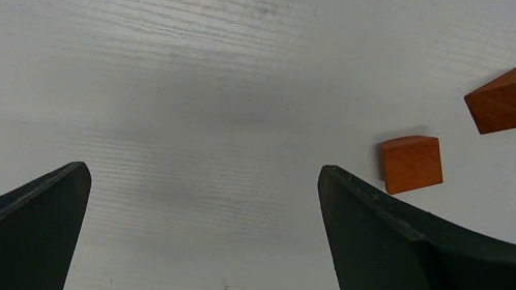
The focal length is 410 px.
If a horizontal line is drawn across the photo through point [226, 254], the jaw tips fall above it.
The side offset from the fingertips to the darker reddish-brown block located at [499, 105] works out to 0.179 m to the right.
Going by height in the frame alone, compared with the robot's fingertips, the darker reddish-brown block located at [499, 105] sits higher.
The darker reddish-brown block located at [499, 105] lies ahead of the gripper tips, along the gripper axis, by 0.087 m.
